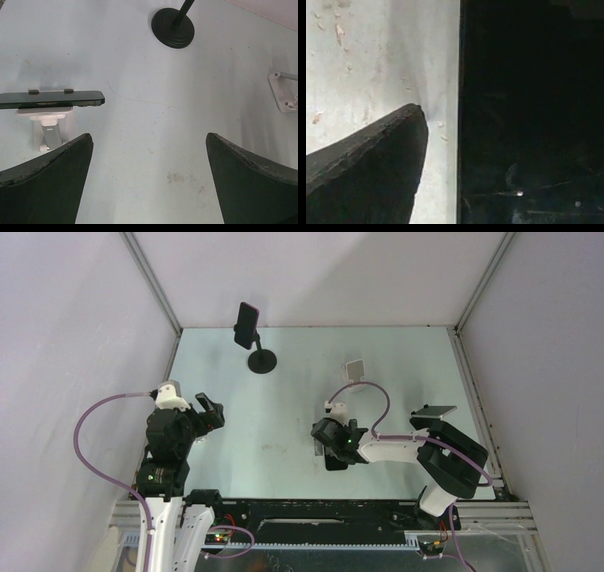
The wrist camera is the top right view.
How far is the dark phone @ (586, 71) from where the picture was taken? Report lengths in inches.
The camera is 5 in from the dark phone @ (586, 71).

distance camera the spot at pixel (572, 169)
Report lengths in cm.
About 15 cm from the camera.

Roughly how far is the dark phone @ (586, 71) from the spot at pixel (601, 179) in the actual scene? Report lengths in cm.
Looks like 3 cm.

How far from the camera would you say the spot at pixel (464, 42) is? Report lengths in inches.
It's 6 in away.

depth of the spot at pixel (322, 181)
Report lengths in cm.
10 cm, roughly.

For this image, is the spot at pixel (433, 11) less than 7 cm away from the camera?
No.

